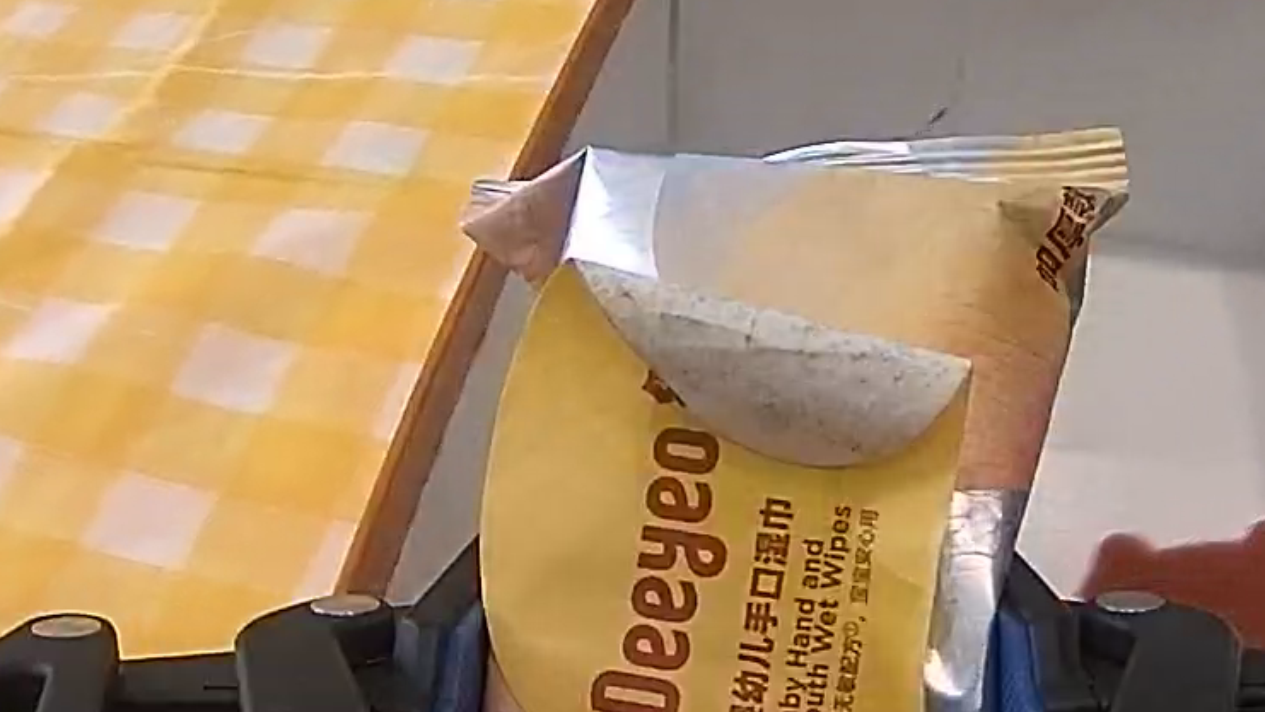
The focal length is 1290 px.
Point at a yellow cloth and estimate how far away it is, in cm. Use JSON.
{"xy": [82, 313], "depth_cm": 36.1}
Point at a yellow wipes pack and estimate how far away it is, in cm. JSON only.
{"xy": [719, 490], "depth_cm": 11.8}
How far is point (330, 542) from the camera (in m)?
0.306
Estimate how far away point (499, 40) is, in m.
0.489
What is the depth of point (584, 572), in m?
0.116
